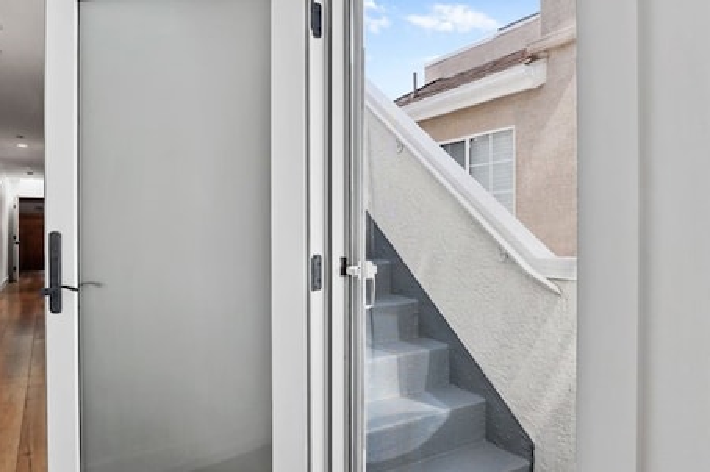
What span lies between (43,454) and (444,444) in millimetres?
2166

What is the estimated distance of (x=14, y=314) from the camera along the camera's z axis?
22.6 feet

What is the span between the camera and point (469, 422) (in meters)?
1.41

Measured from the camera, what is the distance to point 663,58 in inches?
25.3

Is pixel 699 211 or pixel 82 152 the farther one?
pixel 82 152

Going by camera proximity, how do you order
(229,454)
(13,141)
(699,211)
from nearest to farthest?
1. (699,211)
2. (229,454)
3. (13,141)

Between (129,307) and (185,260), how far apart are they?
26 centimetres

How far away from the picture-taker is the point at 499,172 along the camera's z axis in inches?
49.1

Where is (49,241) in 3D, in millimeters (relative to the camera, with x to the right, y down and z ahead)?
(-1023, 18, 1757)

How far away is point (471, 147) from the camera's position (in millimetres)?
1343

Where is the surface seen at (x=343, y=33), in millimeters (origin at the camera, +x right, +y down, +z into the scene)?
(-39, -650, 1719)

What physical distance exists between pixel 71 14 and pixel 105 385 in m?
1.26

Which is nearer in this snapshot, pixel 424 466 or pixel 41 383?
pixel 424 466

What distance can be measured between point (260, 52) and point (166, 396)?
119cm

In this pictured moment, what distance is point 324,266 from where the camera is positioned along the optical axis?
66.9 inches

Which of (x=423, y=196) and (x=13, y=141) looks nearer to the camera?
(x=423, y=196)

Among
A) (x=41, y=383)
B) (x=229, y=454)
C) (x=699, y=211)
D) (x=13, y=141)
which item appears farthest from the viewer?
(x=13, y=141)

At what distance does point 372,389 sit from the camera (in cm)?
171

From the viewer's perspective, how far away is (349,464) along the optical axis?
1.71m

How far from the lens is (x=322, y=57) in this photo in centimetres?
168

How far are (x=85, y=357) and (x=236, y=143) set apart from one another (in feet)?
2.96

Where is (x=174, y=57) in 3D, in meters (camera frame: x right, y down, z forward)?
(-0.61, -0.60, 1.78)

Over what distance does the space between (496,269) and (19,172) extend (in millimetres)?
11377
